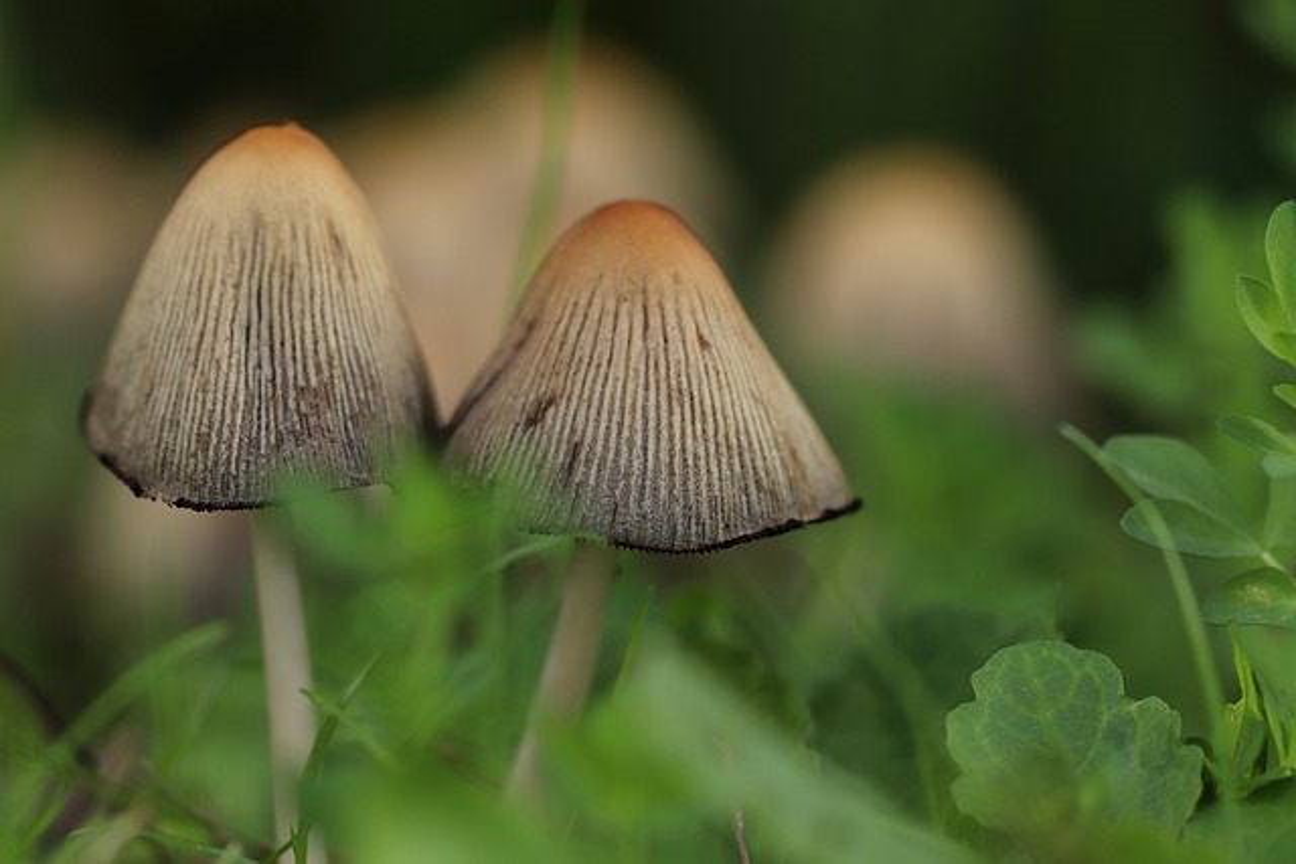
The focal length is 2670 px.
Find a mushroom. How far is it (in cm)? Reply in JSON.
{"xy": [636, 421], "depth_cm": 16.7}
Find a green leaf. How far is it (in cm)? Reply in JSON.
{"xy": [1068, 747], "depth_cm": 15.9}
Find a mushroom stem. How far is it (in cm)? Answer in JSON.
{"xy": [565, 660], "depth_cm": 17.7}
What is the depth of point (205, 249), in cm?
17.1
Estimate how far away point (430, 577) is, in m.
0.168
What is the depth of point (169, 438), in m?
0.168
